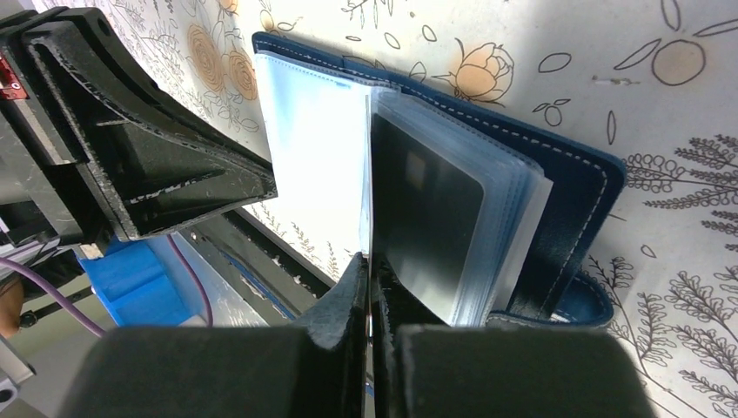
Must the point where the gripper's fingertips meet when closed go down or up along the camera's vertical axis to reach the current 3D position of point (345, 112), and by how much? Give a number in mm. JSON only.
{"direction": "up", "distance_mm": 59}

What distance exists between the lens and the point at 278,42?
16.6cm

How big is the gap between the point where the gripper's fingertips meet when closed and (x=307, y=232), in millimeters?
98

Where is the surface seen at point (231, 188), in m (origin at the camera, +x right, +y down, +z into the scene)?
(-0.078, -0.014, 0.209)

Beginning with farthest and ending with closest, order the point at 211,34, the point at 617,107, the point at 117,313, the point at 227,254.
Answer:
the point at 117,313 → the point at 227,254 → the point at 211,34 → the point at 617,107

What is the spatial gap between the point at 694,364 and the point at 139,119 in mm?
222

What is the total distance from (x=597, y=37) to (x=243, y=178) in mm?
173

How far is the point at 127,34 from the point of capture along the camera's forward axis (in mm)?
301

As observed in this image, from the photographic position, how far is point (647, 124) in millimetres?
89

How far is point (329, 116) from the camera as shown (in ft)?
0.527

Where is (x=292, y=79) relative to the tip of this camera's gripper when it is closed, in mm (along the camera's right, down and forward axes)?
(-34, -76, 14)

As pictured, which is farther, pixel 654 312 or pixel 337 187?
pixel 337 187

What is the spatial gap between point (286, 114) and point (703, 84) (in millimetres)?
151

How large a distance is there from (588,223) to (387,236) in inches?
2.88

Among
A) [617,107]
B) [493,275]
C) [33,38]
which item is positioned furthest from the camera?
[33,38]

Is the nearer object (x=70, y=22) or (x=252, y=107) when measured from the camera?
(x=70, y=22)

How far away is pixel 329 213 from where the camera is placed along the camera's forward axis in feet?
0.677

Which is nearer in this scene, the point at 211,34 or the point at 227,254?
the point at 211,34

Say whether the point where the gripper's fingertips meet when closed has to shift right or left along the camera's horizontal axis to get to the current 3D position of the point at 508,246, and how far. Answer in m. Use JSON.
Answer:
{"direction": "right", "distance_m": 0.040}

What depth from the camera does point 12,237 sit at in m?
0.361

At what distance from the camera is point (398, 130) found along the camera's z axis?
12.9 cm

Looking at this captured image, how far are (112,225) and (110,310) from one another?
0.626m

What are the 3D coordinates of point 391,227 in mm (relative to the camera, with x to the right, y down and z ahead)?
(7, 6, 149)

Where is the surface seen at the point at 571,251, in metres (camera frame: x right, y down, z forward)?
(0.057, 0.011, 0.108)

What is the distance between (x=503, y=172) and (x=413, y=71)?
0.169ft

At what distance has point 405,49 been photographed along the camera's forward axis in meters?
0.126

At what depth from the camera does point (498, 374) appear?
3.1 centimetres
